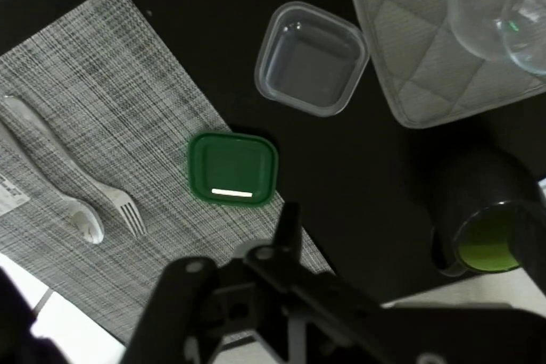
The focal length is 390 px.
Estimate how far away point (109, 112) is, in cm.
37.6
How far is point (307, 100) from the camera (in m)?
0.378
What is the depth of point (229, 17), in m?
0.333
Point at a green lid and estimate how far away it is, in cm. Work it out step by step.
Position in the image: (232, 158)
Endpoints: (188, 165), (277, 172)
Apparent size = √((277 - 188)² + (172 - 165)²) = 89 px
Real size ≈ 9.2 cm
Depth = focal length × real size / apparent size = 390 × 9.2 / 89 = 40.3 cm
